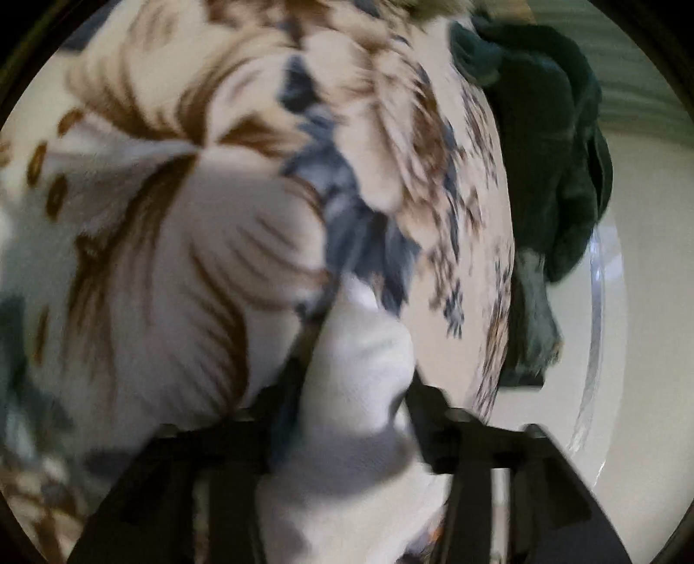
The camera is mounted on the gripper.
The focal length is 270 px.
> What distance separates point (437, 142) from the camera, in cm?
18.3cm
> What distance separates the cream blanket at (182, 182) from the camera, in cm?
5.7cm
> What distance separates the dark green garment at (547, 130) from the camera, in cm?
37.1cm
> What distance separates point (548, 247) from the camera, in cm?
66.7cm
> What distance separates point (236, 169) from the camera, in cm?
6.8cm
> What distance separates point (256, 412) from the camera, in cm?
7.7cm
